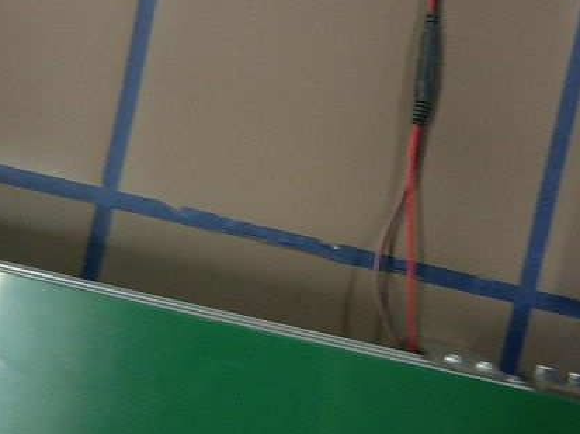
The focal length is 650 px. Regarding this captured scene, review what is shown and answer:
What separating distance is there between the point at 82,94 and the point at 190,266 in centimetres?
11.3

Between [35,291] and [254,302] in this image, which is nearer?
[35,291]

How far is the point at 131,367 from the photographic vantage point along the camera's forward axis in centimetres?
29.5

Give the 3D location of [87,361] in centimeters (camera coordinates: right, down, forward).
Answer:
(-9.3, 6.7, 29.5)

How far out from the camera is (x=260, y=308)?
363mm

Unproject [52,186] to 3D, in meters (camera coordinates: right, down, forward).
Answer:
(-0.133, -0.017, 0.364)

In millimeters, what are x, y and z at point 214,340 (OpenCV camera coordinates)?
(-35, 56, 295)

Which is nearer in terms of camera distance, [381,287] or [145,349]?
[145,349]

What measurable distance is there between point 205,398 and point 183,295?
8.2 cm

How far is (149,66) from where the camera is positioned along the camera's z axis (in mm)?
364

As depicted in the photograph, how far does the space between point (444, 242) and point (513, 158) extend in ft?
0.193

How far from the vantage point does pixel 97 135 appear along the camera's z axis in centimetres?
36.4

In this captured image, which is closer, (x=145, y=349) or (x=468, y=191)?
(x=145, y=349)

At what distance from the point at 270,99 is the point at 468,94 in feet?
0.354

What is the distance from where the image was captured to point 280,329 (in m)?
0.301

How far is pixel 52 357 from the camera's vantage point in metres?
0.295

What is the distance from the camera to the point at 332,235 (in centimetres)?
36.3

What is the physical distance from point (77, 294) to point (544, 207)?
249 millimetres

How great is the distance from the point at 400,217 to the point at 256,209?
8.0 centimetres

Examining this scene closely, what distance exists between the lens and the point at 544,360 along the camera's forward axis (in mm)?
362

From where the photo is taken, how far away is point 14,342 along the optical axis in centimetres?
29.5
